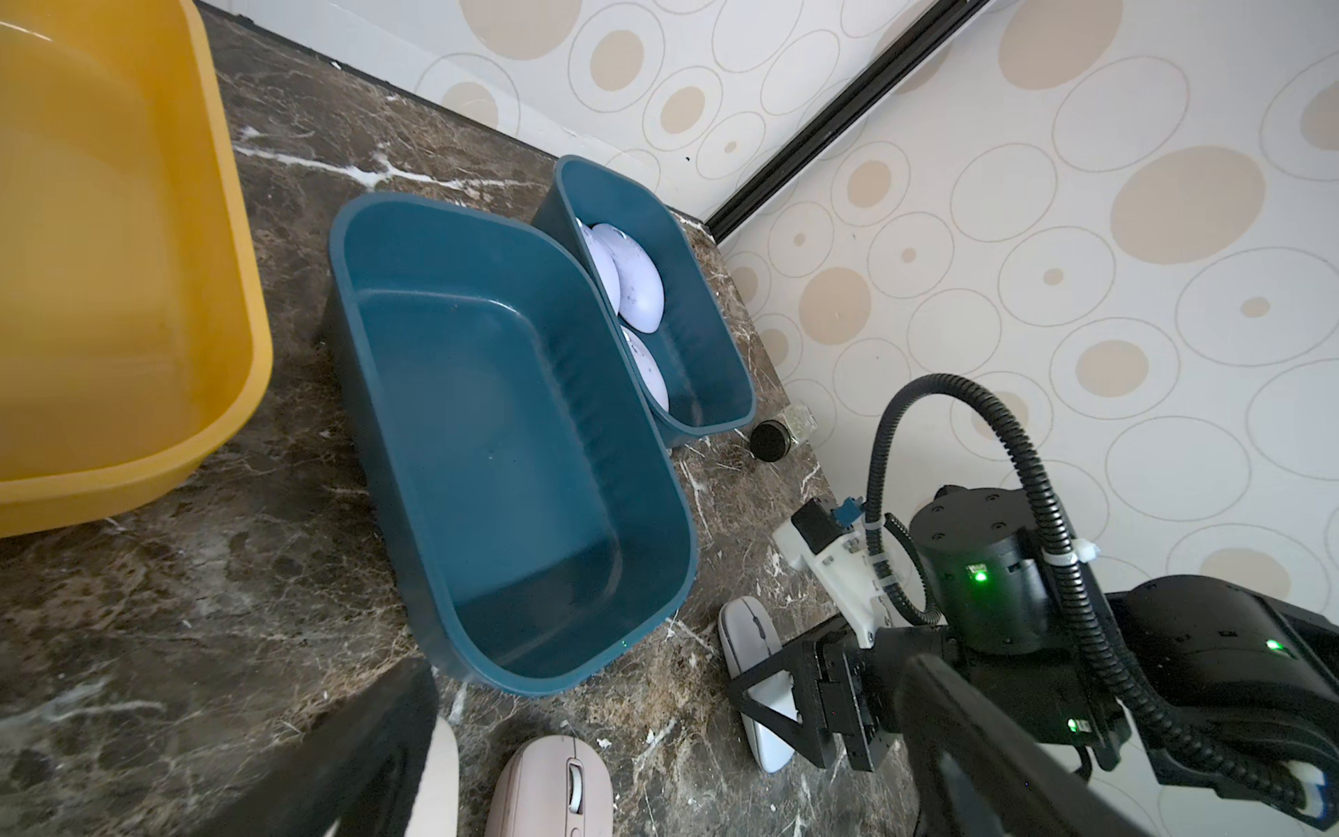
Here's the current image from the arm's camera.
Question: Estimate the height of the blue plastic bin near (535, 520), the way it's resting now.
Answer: As it sits, the blue plastic bin near (535, 520) is 68 mm tall.

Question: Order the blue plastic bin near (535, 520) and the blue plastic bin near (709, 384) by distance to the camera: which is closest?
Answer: Of the blue plastic bin near (535, 520) and the blue plastic bin near (709, 384), the lower depth value goes to the blue plastic bin near (535, 520).

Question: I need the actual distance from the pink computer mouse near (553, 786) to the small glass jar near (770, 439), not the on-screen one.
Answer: The distance separating the pink computer mouse near (553, 786) and the small glass jar near (770, 439) is roughly 369 mm.

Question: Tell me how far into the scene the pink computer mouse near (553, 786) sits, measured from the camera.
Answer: The scene depth at the pink computer mouse near (553, 786) is 215 mm.

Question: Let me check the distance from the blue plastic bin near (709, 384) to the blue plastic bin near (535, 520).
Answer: The blue plastic bin near (535, 520) lies at a distance from the blue plastic bin near (709, 384) of about 236 mm.

